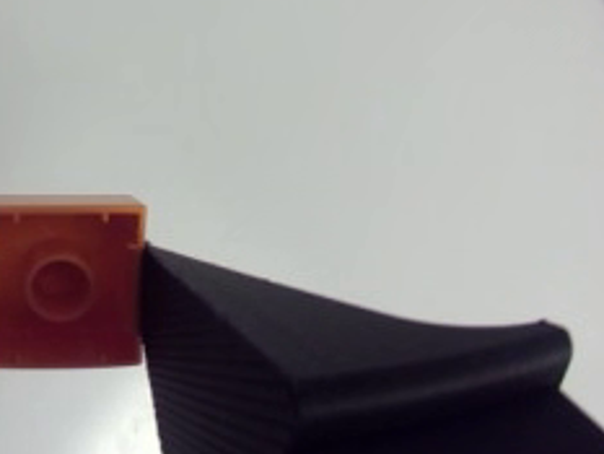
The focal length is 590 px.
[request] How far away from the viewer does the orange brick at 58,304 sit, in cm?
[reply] 9.9
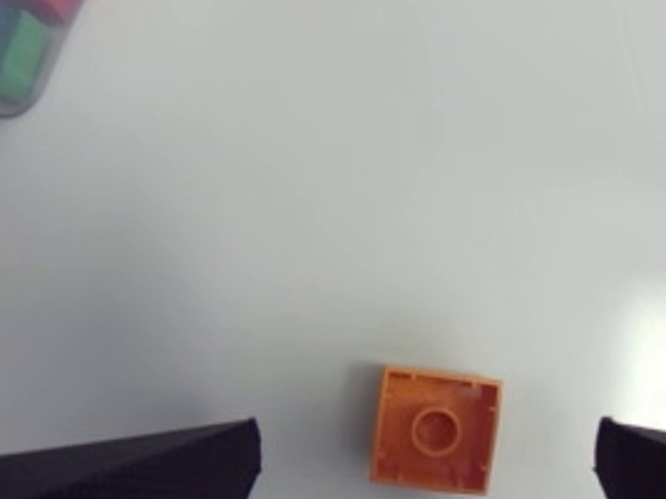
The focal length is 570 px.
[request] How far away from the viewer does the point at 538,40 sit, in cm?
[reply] 17.7
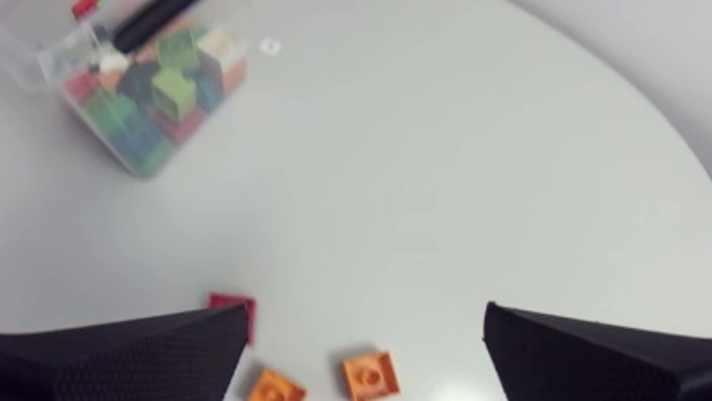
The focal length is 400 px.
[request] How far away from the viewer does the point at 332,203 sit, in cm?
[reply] 31.4
